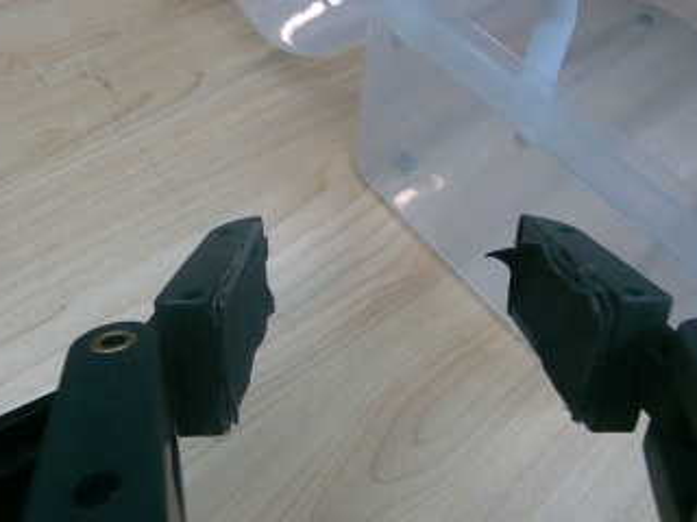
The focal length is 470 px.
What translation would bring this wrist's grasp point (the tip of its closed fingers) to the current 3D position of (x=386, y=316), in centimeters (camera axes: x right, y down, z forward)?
(0.5, 1.7, 9.3)

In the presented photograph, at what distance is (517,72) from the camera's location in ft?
0.447

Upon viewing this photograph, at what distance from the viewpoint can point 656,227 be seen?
0.126m

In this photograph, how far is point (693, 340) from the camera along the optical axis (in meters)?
0.069

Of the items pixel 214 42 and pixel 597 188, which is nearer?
pixel 597 188

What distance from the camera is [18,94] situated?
25.0 cm

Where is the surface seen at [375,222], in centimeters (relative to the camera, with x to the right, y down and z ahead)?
(1.3, -1.9, 23.1)

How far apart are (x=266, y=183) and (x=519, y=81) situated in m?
0.135

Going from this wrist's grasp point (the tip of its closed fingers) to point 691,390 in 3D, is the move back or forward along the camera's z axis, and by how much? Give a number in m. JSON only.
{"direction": "back", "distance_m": 0.049}

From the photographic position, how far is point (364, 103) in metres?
0.210

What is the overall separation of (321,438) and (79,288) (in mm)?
119

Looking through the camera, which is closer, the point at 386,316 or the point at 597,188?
the point at 597,188

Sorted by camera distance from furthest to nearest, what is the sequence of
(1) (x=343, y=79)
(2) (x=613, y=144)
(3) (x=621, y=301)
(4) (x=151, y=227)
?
1. (1) (x=343, y=79)
2. (4) (x=151, y=227)
3. (2) (x=613, y=144)
4. (3) (x=621, y=301)

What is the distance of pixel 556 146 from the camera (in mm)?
137

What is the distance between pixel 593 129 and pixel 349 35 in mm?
206

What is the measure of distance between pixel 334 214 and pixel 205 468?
0.405 ft

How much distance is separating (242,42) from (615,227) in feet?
0.792

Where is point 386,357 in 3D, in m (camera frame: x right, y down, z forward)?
(0.016, 0.040, 0.197)

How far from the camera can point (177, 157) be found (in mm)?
239

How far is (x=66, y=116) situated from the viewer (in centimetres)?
24.6

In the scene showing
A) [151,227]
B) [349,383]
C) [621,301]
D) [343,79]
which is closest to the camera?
[621,301]

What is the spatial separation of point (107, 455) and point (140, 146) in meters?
0.218

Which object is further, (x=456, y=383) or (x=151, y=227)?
(x=151, y=227)

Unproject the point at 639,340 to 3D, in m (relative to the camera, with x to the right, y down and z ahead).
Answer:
(0.048, 0.013, 0.076)

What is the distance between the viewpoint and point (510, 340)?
8.12 inches

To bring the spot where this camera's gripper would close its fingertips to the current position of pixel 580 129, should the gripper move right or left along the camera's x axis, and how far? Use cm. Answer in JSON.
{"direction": "right", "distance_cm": 5.3}

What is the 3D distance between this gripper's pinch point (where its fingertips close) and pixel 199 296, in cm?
5.1
